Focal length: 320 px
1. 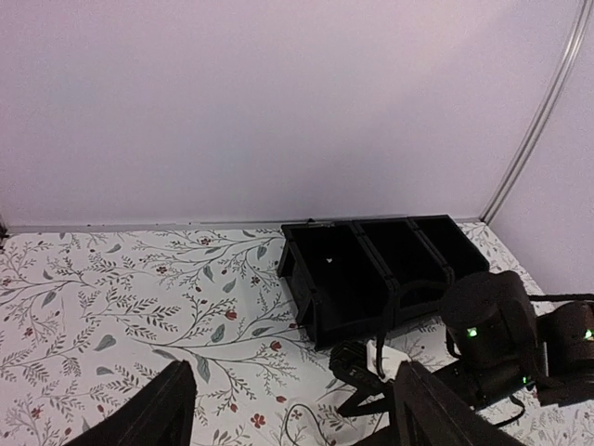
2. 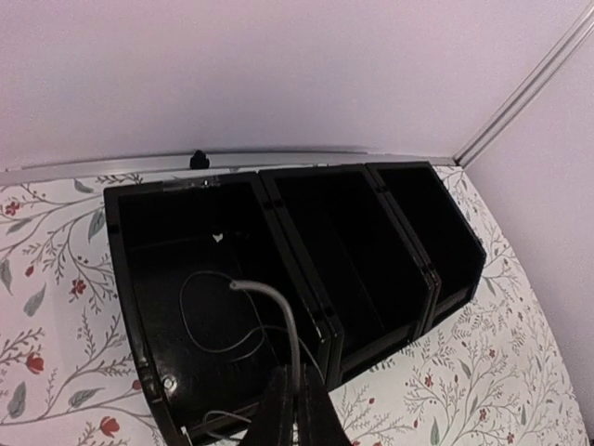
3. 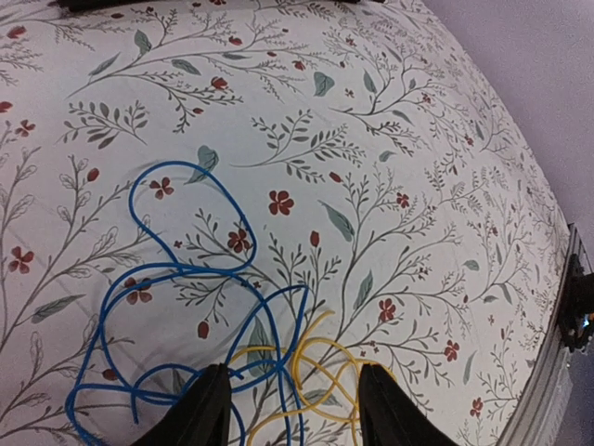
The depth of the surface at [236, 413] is 13 centimetres.
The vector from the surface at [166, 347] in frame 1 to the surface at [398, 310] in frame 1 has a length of 31 centimetres.
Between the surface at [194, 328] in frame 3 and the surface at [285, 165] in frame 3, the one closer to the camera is the surface at [194, 328] in frame 3.
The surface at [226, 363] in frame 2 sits 23 centimetres from the camera.
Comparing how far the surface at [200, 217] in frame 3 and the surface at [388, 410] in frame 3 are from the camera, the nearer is the surface at [388, 410] in frame 3.
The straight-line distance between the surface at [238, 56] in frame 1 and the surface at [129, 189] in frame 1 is 28 centimetres.
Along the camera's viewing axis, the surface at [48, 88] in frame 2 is 21 centimetres out.
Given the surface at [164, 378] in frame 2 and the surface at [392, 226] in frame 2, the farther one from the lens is the surface at [392, 226] in frame 2.
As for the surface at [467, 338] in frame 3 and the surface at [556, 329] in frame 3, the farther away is the surface at [556, 329] in frame 3.
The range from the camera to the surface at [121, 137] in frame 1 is 42 centimetres.
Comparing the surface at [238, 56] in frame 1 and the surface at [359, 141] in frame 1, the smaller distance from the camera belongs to the surface at [238, 56] in frame 1.
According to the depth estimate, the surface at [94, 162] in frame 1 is 42 centimetres from the camera.
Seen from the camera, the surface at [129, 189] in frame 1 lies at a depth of 48 centimetres.
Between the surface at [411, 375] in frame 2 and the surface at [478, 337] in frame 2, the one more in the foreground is the surface at [411, 375] in frame 2.
